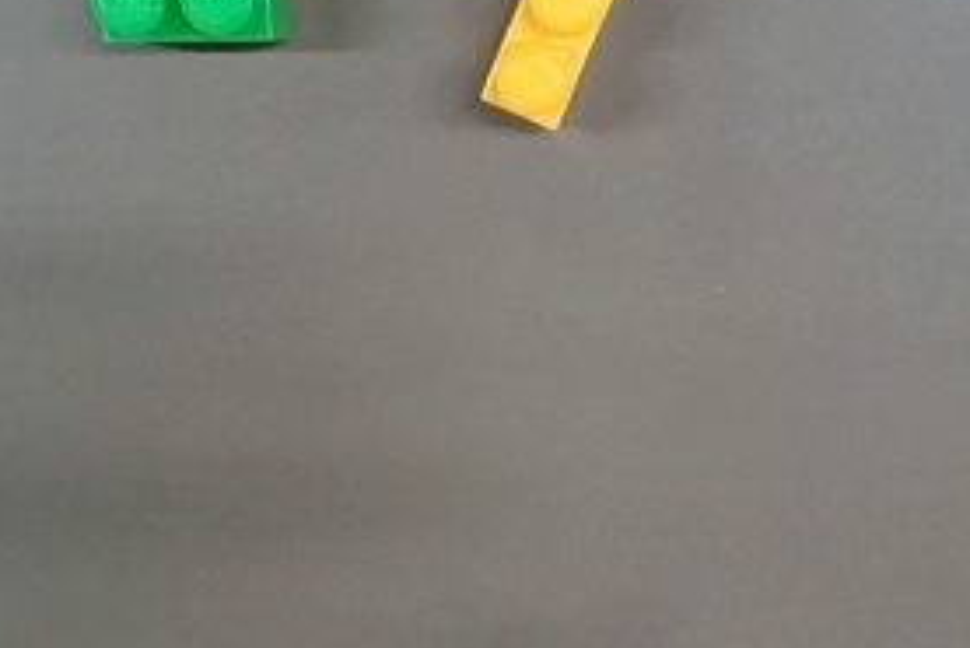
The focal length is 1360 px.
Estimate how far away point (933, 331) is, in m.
0.560
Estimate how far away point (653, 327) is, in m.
0.561
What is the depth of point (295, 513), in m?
0.580
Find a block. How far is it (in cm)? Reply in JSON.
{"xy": [555, 36], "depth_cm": 49.3}
